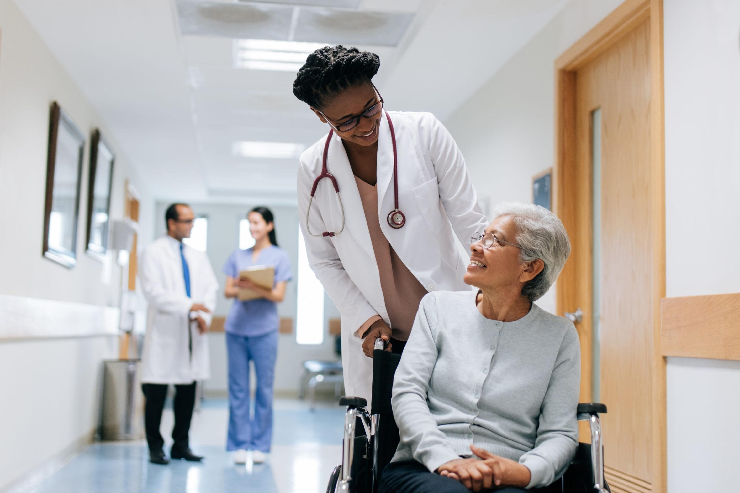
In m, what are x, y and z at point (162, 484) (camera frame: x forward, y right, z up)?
(3.47, -1.06, -1.22)

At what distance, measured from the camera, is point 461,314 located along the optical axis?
167 cm

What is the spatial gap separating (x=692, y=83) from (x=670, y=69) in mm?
174

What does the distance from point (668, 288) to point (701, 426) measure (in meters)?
0.50

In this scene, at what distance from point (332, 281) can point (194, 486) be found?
203cm

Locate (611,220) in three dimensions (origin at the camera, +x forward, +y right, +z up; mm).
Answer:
(3098, 1105, 119)

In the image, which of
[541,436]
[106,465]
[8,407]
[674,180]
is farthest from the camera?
[106,465]

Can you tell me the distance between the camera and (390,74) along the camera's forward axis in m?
4.45

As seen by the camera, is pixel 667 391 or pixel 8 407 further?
pixel 8 407

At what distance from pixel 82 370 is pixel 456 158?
12.0 ft

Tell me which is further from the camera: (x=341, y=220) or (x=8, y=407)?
(x=8, y=407)

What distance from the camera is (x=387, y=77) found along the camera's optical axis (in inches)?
178

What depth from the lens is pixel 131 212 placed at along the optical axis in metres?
7.23

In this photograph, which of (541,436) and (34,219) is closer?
(541,436)

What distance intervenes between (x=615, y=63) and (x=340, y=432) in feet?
11.8

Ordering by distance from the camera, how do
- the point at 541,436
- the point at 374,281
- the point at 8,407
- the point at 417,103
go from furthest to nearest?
the point at 417,103 > the point at 8,407 > the point at 374,281 > the point at 541,436

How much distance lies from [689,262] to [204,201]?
7266 mm

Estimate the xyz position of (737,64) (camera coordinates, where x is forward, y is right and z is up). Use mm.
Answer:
(2154, 1168, 578)

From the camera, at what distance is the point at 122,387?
16.8 ft

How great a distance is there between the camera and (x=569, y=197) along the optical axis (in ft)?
11.3

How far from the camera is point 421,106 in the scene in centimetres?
516

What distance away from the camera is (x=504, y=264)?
1639mm

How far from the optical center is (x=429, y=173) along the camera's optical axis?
1.89 m
